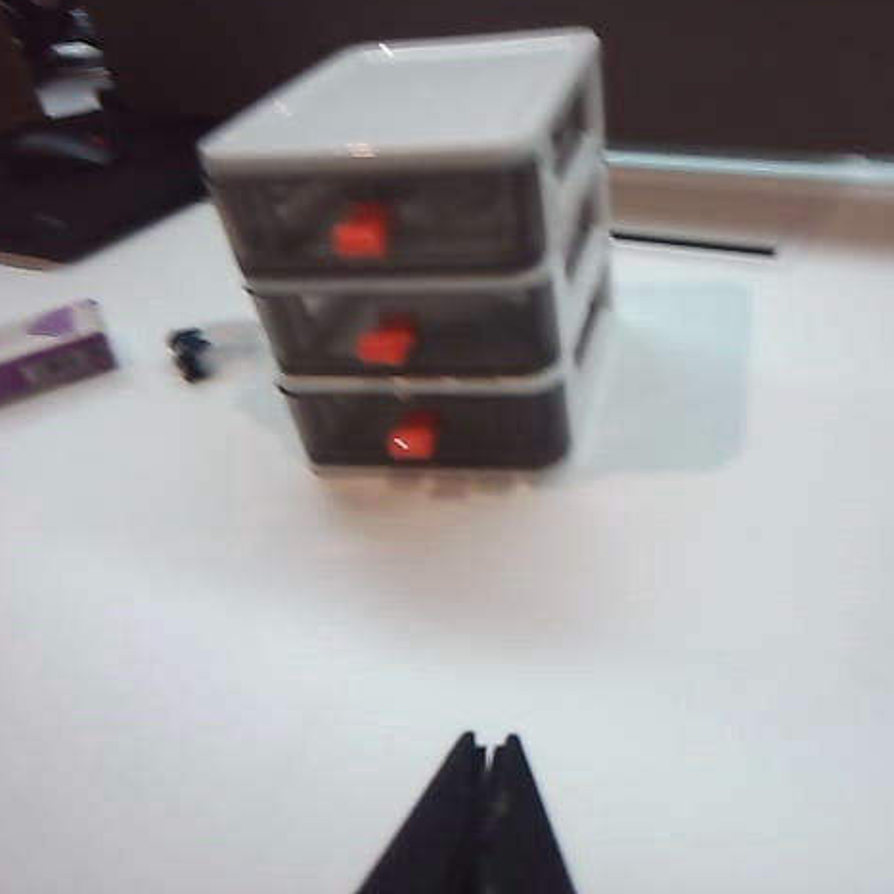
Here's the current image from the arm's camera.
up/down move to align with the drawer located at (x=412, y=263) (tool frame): 4 cm down
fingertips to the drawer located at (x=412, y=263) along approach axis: 26 cm
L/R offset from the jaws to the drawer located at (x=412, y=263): 6 cm left
